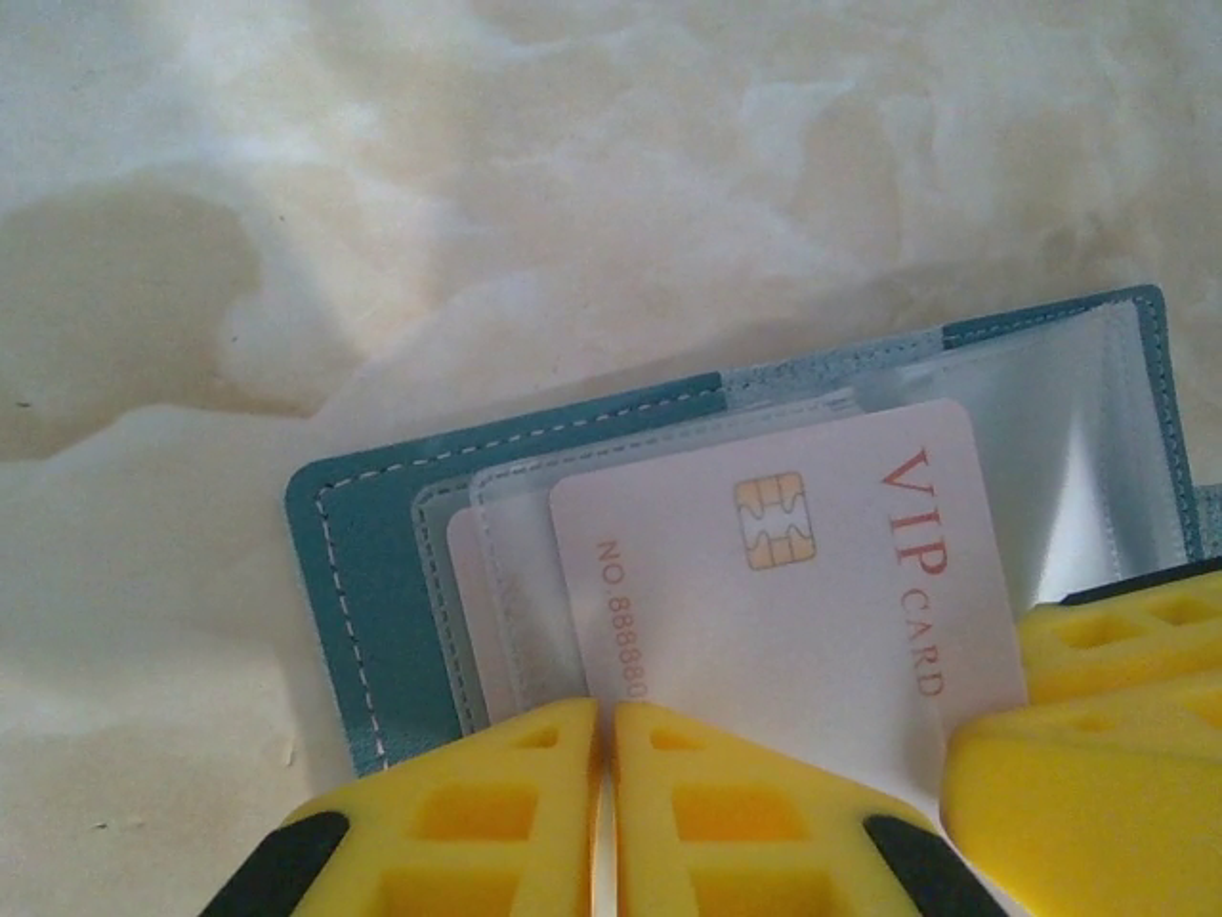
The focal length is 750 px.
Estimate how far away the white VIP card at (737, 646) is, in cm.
9.9
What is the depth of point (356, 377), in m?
0.09
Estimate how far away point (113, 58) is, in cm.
7.8
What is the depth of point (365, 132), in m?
0.09
